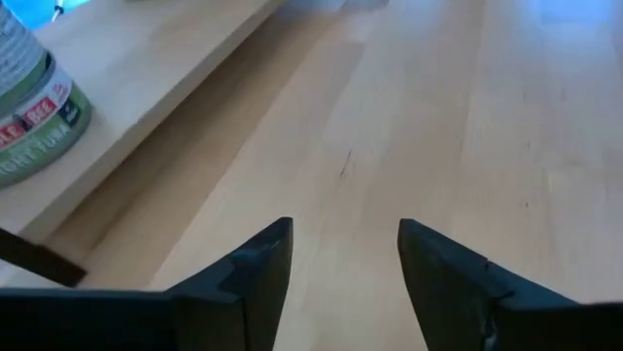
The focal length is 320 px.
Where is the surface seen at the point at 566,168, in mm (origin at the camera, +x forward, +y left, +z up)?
(166, -135, 4)

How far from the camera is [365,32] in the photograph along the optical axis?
0.922ft

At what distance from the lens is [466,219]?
0.154 m

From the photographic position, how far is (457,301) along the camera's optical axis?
0.224ft

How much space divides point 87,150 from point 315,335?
0.433 feet

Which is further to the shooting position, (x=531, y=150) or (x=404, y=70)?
(x=404, y=70)

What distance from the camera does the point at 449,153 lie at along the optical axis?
0.182 m

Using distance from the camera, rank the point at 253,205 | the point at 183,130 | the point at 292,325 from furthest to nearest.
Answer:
1. the point at 183,130
2. the point at 253,205
3. the point at 292,325

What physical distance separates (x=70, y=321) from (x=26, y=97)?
0.434 feet

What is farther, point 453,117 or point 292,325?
point 453,117

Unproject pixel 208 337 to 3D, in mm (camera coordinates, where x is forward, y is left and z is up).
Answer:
(43, 14, -22)

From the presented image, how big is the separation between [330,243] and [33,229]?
126mm

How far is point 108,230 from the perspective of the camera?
0.177 m

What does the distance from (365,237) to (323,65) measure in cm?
15.6

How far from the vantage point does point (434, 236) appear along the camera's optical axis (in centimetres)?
8.9

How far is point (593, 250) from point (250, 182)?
17.0 cm

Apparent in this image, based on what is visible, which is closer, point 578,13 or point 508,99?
point 508,99

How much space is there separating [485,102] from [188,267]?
0.669 feet

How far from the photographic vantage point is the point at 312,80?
244 mm

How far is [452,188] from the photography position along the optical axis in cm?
16.7

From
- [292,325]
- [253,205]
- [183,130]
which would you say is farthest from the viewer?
[183,130]

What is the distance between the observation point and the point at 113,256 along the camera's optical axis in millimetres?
166

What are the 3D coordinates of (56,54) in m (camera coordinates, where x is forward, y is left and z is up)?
(0.221, 0.178, 0.084)
